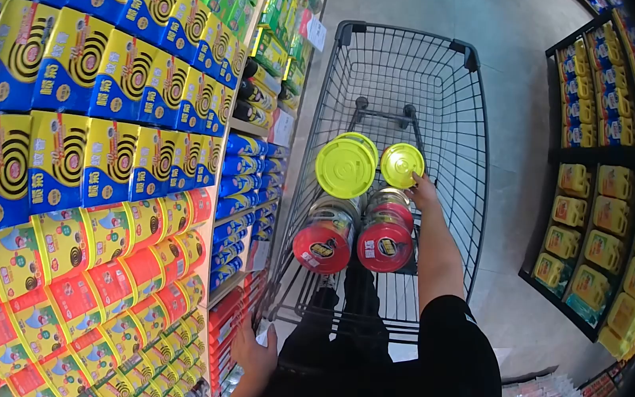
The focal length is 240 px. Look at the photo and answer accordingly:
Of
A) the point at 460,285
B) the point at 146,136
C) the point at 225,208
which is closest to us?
the point at 146,136

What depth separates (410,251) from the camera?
54.6cm

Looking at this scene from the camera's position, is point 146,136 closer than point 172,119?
Yes

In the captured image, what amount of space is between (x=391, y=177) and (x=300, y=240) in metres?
0.35

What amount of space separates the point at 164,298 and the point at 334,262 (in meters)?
0.45

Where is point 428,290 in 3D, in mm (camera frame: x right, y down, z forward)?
(200, 162, 379)

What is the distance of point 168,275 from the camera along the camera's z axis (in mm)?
495

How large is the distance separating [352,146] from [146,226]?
0.47m

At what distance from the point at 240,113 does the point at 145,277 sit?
50.0 cm

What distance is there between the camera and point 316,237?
1.797 feet

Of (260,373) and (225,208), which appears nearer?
(260,373)

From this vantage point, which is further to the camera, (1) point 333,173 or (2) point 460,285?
(1) point 333,173

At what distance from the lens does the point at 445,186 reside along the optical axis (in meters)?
0.67

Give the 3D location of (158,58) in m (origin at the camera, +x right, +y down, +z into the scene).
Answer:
(-0.265, -0.239, 0.295)

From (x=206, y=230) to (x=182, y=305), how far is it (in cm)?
23.2

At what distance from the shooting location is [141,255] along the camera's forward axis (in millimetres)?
427

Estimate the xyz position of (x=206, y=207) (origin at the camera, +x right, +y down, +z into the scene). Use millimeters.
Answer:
(-303, 25, 621)

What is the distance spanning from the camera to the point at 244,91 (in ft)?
2.04

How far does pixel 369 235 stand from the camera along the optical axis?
21.96 inches

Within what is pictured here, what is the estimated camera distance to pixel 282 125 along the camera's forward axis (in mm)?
970

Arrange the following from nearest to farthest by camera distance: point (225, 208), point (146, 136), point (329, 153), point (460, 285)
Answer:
point (146, 136) < point (460, 285) < point (329, 153) < point (225, 208)

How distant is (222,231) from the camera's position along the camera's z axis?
70.3 centimetres

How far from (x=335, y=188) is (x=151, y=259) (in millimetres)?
469
